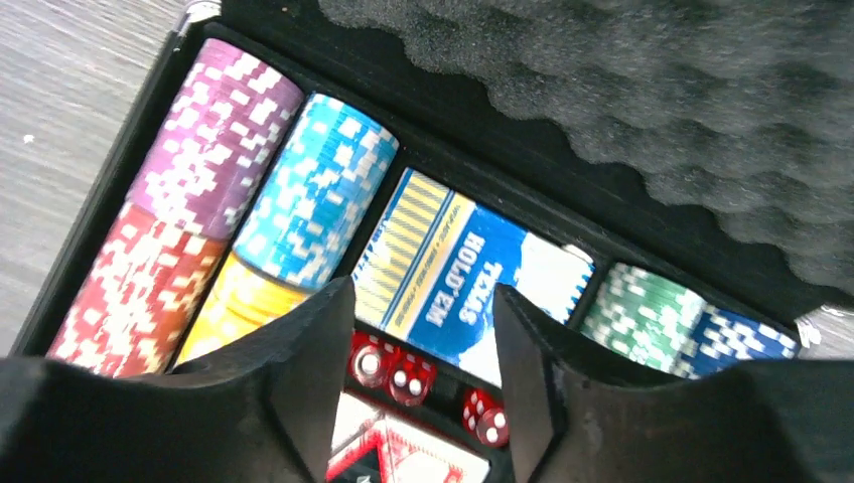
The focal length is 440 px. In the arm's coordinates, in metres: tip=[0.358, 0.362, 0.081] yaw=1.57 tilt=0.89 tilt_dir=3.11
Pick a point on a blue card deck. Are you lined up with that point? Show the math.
Blue card deck: at (453, 271)
Where the gripper would land, going straight down: (418, 284)
Error right in the image: about 0.015 m
Error up in the image: about 0.005 m
Image right, in the arm's axes = (cos(yaw), sin(yaw)) = (cos(1.57), sin(1.57)) = (0.001, 1.000)
Image up, in the arm's axes = (-sin(yaw), cos(yaw)) = (-1.000, 0.001)
Move = error right * image right + error up * image up = 0.015 * (0.001, 1.000) + 0.005 * (-1.000, 0.001) = (-0.005, 0.015) m
Goal = tip + move = (0.358, 0.362) + (-0.005, 0.015) = (0.353, 0.377) m
Distance to move = sqrt((-0.005)^2 + 0.015^2) = 0.016 m
Lined up (within 0.02 m)? 0.016 < 0.02, so yes
